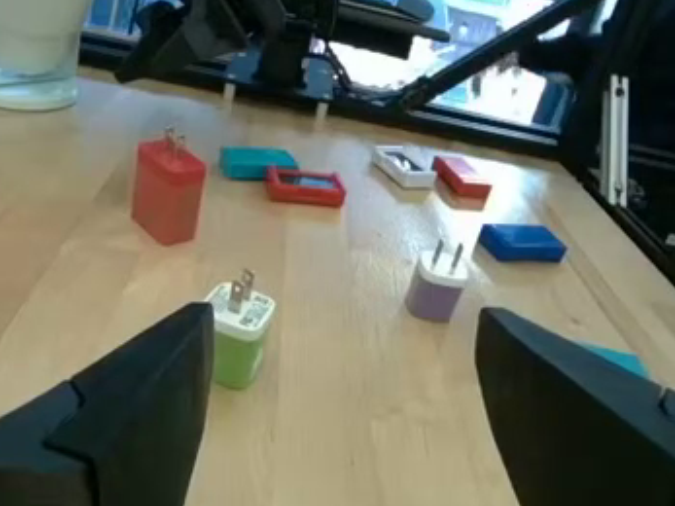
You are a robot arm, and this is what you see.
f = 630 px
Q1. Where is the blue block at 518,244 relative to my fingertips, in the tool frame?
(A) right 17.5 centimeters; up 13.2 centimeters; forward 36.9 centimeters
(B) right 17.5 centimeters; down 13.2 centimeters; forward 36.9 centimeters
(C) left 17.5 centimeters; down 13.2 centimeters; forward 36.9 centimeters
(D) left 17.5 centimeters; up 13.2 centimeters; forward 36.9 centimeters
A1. (B)

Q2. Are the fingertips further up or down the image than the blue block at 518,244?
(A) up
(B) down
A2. (B)

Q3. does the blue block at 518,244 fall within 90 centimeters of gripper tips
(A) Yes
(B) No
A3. (A)

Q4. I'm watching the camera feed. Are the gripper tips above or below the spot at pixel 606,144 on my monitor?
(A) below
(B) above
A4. (A)

